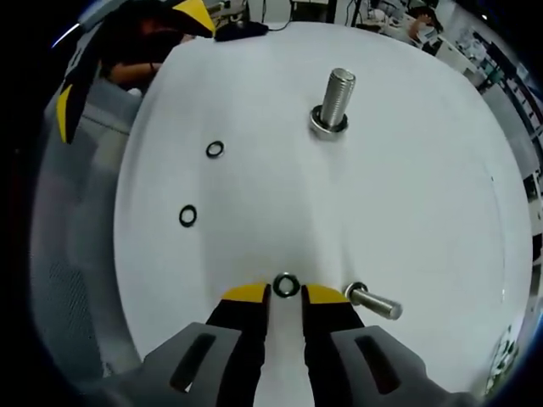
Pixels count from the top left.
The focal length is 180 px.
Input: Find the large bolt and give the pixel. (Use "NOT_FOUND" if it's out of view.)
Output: (x=334, y=101)
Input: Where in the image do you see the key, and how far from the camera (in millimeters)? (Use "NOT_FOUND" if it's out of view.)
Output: NOT_FOUND
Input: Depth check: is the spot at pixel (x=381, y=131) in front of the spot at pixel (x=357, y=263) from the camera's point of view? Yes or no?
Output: no
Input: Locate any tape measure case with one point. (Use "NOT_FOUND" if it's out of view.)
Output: NOT_FOUND
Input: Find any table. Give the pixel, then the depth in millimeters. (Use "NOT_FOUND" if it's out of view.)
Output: (x=407, y=194), 137 mm
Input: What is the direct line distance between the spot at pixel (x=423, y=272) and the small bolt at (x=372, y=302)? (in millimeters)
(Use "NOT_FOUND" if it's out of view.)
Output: approx. 87 mm
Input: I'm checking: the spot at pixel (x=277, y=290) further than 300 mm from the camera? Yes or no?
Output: no
